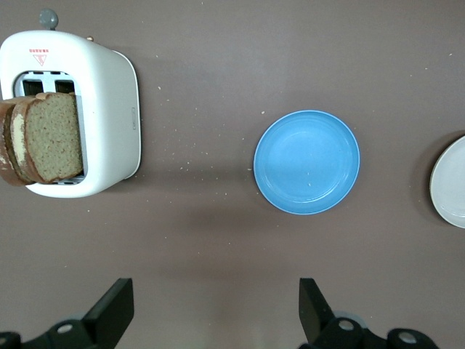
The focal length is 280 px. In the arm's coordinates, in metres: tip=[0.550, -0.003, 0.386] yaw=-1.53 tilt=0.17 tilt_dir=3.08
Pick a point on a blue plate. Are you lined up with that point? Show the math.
Blue plate: at (307, 154)
Going straight down, the gripper lands at: (233, 157)
Error right in the image ≈ 0.143 m
Error up in the image ≈ 0.006 m
Image right, in the arm's axes = (cos(yaw), sin(yaw)) = (cos(-1.53), sin(-1.53)) = (0.041, -0.999)
Image up, in the arm's axes = (-sin(yaw), cos(yaw)) = (0.999, 0.041)
Move = error right * image right + error up * image up = 0.143 * (0.041, -0.999) + 0.006 * (0.999, 0.041) = (0.012, -0.143) m
Target = tip + move = (0.550, -0.003) + (0.012, -0.143) = (0.562, -0.146) m
Distance to move = sqrt(0.012^2 + (-0.143)^2) = 0.144 m
Lined up (within 0.02 m)? 0.144 >= 0.02, so no
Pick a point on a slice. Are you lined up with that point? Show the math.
Slice: at (44, 121)
Going straight down, the gripper lands at: (233, 157)
Error right in the image ≈ -0.216 m
Error up in the image ≈ 0.086 m
Image right, in the arm's axes = (cos(yaw), sin(yaw)) = (cos(-1.53), sin(-1.53)) = (0.041, -0.999)
Image up, in the arm's axes = (-sin(yaw), cos(yaw)) = (0.999, 0.041)
Move = error right * image right + error up * image up = -0.216 * (0.041, -0.999) + 0.086 * (0.999, 0.041) = (0.077, 0.219) m
Target = tip + move = (0.550, -0.003) + (0.077, 0.219) = (0.627, 0.216) m
Distance to move = sqrt(0.077^2 + 0.219^2) = 0.232 m
Lined up (within 0.02 m)? 0.232 >= 0.02, so no
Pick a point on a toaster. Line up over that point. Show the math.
Toaster: at (41, 61)
Going straight down, the gripper lands at: (233, 157)
Error right in the image ≈ -0.238 m
Error up in the image ≈ 0.159 m
Image right, in the arm's axes = (cos(yaw), sin(yaw)) = (cos(-1.53), sin(-1.53)) = (0.041, -0.999)
Image up, in the arm's axes = (-sin(yaw), cos(yaw)) = (0.999, 0.041)
Move = error right * image right + error up * image up = -0.238 * (0.041, -0.999) + 0.159 * (0.999, 0.041) = (0.149, 0.244) m
Target = tip + move = (0.550, -0.003) + (0.149, 0.244) = (0.699, 0.241) m
Distance to move = sqrt(0.149^2 + 0.244^2) = 0.286 m
Lined up before the move (within 0.02 m)? 0.286 >= 0.02, so no
